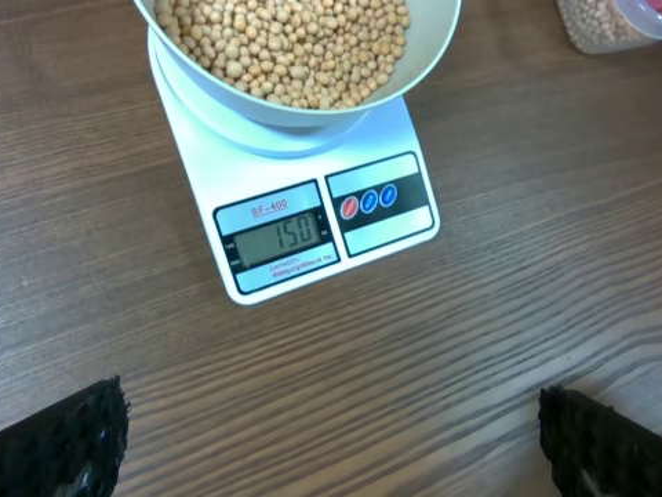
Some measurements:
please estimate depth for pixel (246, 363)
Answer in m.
Approximately 0.286 m.
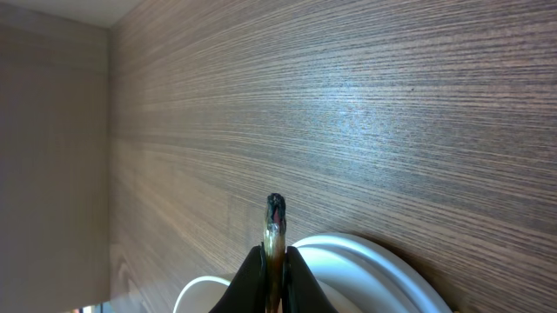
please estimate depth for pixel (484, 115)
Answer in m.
Approximately 0.141 m.
